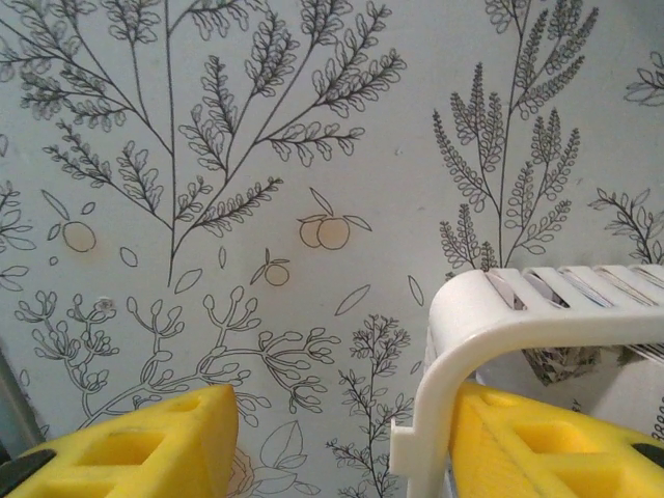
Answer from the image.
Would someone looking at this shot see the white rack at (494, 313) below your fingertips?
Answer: No.
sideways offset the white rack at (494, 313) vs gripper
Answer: 3.0 cm right, approximately.
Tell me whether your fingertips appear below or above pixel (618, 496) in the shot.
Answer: In the shot, the fingertips are above pixel (618, 496).
